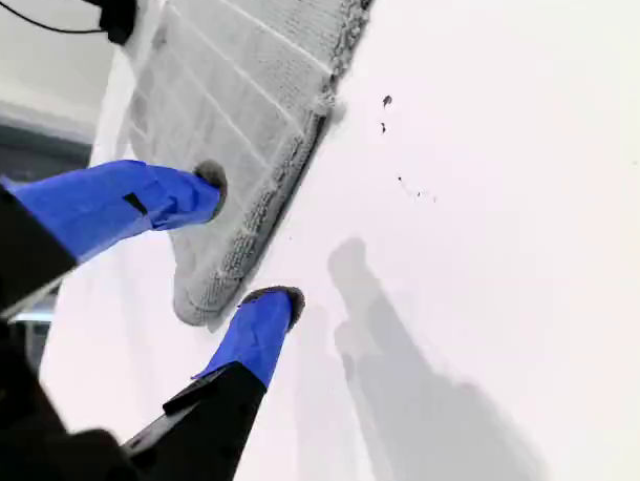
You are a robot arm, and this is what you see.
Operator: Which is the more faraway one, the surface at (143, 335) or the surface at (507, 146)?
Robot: surface at (143, 335)
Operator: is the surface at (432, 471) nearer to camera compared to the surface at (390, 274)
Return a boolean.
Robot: true
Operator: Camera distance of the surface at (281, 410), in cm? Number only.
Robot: 16.4
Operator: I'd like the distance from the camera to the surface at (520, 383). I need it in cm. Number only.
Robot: 9.9
